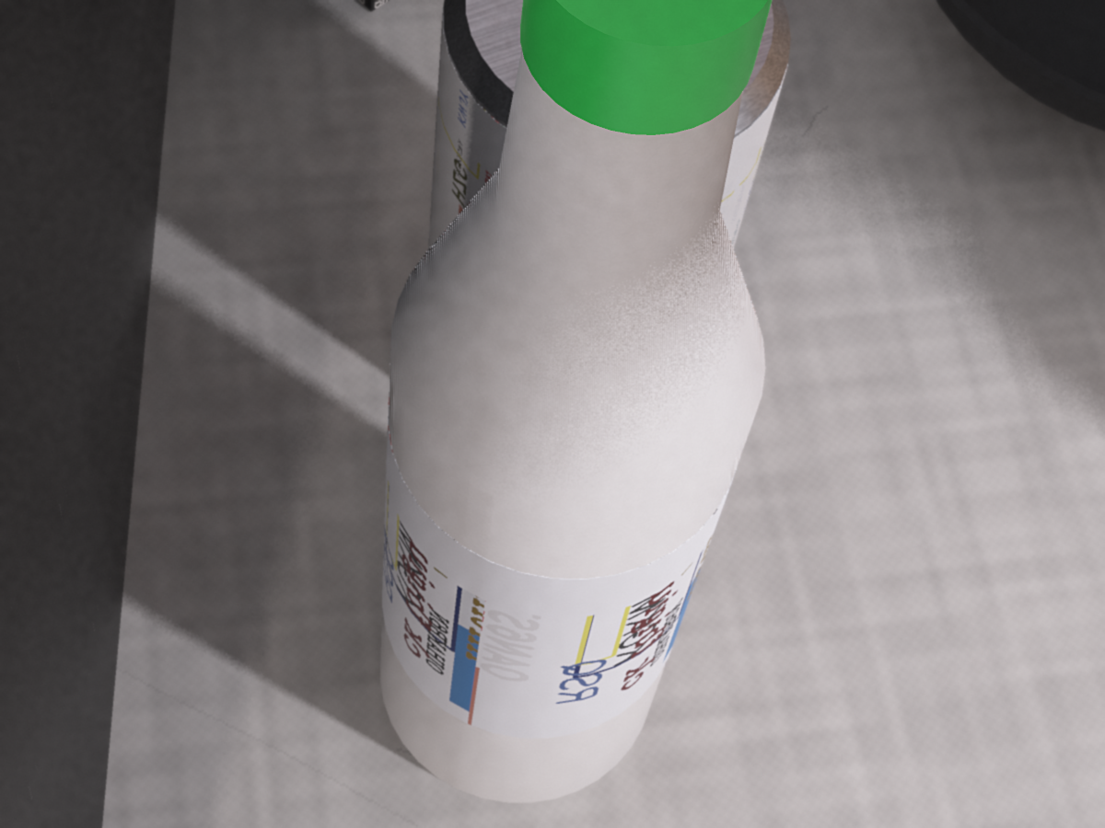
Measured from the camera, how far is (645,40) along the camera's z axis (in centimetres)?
23.3

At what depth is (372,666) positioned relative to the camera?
438 mm

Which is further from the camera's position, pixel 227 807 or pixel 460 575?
pixel 227 807

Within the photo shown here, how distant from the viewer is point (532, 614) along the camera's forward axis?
0.339 meters

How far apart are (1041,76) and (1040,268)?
0.169 feet

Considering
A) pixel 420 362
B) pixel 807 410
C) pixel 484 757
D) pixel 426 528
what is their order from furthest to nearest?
pixel 807 410, pixel 484 757, pixel 426 528, pixel 420 362

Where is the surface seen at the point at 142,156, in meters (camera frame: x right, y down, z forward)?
(-0.093, -0.058, 0.457)

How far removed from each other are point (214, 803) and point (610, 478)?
16.0 centimetres

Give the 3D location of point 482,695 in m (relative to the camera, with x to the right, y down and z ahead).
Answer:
(-0.013, 0.053, 0.377)

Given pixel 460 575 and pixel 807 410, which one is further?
pixel 807 410

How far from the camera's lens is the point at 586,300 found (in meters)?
0.279

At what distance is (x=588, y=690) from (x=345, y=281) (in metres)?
0.151

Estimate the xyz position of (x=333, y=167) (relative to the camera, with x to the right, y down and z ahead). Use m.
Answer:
(-0.054, -0.061, 0.502)

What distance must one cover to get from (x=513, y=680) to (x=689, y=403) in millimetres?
89

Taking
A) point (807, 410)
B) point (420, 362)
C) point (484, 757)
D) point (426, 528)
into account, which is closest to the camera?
point (420, 362)

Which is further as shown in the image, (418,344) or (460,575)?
(460,575)

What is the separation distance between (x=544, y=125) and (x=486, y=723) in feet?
0.540

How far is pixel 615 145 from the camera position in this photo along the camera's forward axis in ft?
0.822

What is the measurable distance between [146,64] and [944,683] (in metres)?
0.229

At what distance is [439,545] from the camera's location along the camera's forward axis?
0.334m

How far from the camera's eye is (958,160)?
520 mm

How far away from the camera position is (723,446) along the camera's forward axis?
0.310 metres

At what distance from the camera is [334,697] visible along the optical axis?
434mm
